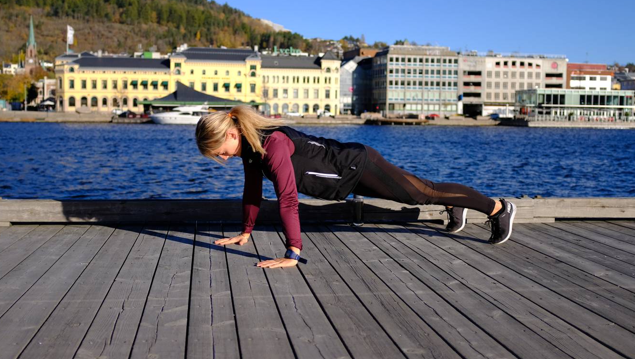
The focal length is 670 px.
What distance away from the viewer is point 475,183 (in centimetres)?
1982

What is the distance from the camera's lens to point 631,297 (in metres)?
3.27

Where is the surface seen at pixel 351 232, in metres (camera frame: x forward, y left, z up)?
(5.05, -0.26, -0.40)

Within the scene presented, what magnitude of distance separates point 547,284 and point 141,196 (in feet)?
42.6

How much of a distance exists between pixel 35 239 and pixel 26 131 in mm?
52029

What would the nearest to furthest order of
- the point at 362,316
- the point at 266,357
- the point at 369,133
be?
1. the point at 266,357
2. the point at 362,316
3. the point at 369,133

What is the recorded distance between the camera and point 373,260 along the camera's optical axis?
161 inches

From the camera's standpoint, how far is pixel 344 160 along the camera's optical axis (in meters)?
4.00

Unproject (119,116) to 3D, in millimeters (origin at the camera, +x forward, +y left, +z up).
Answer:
(74992, 22335, 7075)

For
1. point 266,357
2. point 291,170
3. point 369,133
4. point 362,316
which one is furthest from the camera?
point 369,133

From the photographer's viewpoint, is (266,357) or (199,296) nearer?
(266,357)

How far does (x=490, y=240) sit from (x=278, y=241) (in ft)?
4.75

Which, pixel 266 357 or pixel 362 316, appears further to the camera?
pixel 362 316

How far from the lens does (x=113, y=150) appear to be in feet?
101

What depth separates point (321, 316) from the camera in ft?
9.51

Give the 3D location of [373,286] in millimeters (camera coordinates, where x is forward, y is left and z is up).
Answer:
(3432, -285, -549)

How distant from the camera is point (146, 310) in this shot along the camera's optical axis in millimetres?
2957

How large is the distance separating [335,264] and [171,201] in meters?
1.91

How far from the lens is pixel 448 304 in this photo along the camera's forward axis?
10.2 feet

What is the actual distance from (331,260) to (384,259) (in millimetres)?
333

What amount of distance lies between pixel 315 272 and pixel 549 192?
1560cm

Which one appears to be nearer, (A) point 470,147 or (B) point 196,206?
(B) point 196,206

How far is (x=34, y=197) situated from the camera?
49.4 ft
